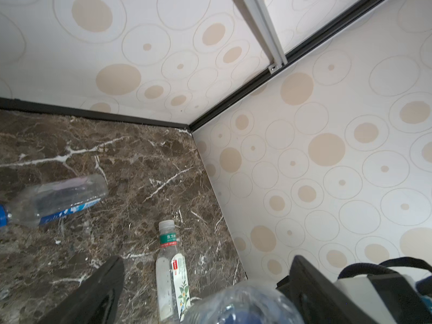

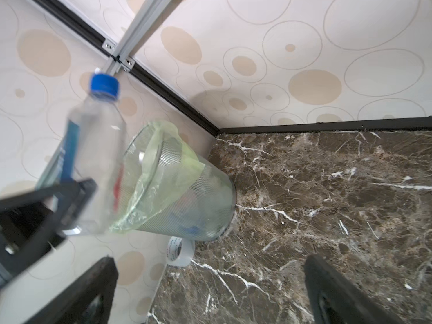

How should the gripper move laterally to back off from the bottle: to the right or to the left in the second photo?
right
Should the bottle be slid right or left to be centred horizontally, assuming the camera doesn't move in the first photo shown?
right
